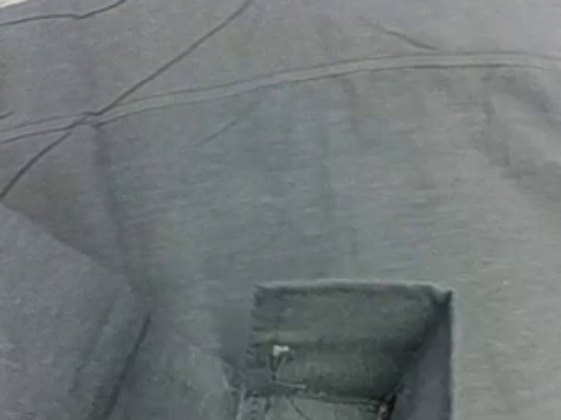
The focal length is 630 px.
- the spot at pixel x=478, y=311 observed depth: 0.23 metres
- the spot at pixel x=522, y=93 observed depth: 0.27 metres
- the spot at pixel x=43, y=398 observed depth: 0.18 metres
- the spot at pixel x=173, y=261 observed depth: 0.23 metres
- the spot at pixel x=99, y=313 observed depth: 0.20 metres
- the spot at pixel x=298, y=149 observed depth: 0.25 metres
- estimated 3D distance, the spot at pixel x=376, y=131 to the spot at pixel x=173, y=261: 0.10 metres
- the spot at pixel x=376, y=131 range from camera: 0.26 metres
